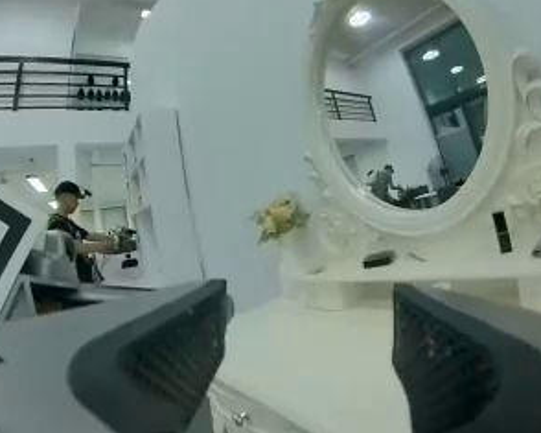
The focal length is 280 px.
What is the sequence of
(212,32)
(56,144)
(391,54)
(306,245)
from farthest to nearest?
(56,144), (212,32), (306,245), (391,54)

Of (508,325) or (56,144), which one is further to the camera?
(56,144)

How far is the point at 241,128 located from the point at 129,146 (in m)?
1.510

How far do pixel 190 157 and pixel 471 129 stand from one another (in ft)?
5.103

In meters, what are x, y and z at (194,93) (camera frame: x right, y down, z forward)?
(-0.479, -0.725, 1.549)

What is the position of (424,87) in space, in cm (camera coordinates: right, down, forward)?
(34.5, -27.6, 51.5)

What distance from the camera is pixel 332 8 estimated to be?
600mm

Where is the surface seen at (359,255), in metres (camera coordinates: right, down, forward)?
(0.231, 0.107, 0.720)

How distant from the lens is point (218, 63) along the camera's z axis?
126.1cm

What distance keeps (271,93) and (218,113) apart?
1.509ft

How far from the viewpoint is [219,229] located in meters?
1.492

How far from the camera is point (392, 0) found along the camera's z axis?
48.8 centimetres

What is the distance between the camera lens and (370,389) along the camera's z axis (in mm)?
359

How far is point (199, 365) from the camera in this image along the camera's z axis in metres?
0.107

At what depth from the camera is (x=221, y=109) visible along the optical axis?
127.9 cm

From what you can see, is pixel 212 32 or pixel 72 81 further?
pixel 72 81

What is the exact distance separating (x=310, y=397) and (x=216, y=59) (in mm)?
1422

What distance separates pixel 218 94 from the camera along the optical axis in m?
1.296

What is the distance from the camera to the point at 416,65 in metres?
0.511

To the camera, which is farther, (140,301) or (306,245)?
(306,245)

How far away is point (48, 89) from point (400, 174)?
507.9 centimetres

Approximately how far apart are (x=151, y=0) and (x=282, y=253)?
564.3cm

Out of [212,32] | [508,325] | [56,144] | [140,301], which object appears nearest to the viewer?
[508,325]
